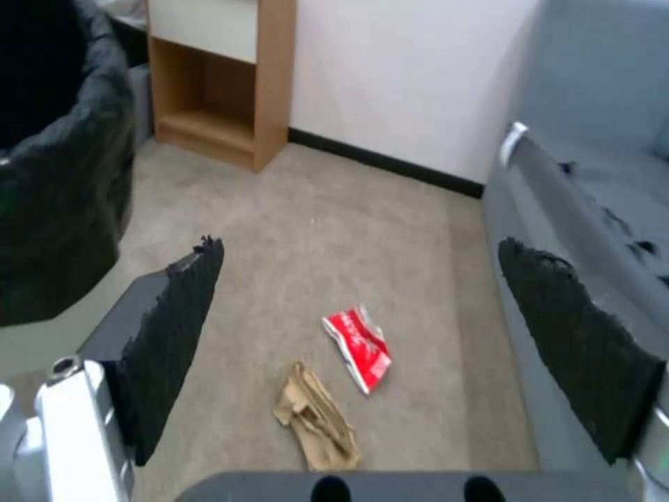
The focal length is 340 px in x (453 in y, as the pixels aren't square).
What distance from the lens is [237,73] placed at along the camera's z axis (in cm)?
135.0

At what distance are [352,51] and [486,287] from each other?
818 millimetres

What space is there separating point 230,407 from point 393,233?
663 millimetres

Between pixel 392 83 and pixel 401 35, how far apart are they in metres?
0.127

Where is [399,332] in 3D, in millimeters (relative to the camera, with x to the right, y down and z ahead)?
(141, 132, 761)

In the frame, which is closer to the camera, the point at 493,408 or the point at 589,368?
the point at 589,368

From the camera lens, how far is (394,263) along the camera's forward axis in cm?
95.6

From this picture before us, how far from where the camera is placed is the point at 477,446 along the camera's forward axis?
1.955ft

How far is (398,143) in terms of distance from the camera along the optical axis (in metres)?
1.385

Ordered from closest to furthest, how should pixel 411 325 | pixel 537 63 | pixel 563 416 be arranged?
pixel 563 416
pixel 411 325
pixel 537 63

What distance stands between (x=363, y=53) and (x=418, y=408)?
3.361 ft

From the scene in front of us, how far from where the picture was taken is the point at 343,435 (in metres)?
0.518

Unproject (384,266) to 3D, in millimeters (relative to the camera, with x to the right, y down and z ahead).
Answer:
(130, 27, 931)

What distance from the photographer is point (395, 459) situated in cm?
55.3

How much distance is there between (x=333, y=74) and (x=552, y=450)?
3.827ft

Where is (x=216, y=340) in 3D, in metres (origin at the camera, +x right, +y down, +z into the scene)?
(-0.232, 0.126, 0.655)

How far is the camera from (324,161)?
1380mm

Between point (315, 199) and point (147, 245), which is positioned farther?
point (315, 199)

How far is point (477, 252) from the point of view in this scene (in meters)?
1.081

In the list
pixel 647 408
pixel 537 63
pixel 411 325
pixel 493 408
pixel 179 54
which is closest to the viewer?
pixel 647 408

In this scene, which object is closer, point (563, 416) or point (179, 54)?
point (563, 416)

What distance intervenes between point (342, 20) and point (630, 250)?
109.4 cm

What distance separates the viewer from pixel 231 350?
645mm
